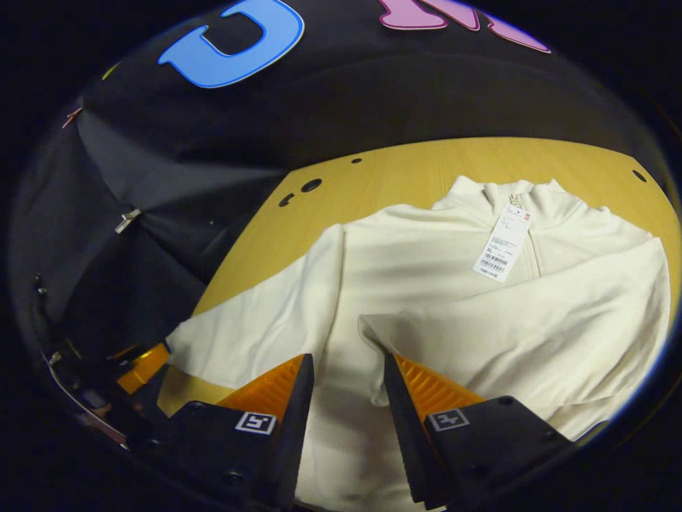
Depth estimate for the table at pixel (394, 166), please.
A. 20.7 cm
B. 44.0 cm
B. 44.0 cm
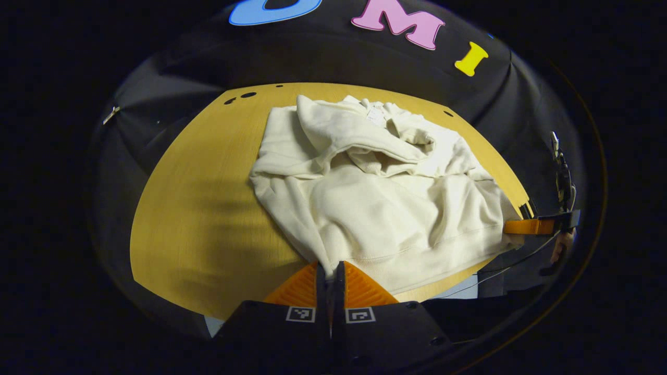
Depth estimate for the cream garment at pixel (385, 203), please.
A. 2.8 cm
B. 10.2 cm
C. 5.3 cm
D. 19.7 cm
D. 19.7 cm
